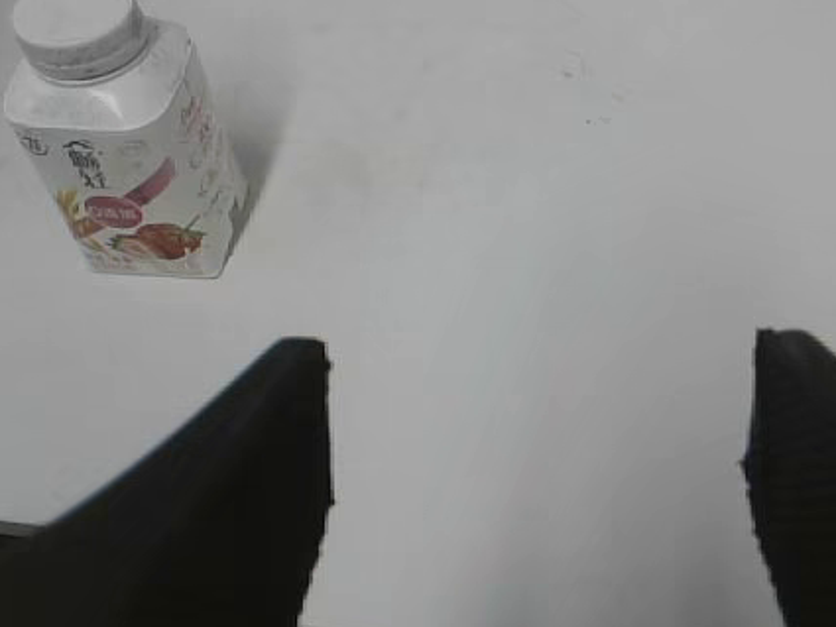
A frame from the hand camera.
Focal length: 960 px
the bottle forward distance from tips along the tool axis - 0.204m
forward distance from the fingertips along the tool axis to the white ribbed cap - 0.205m
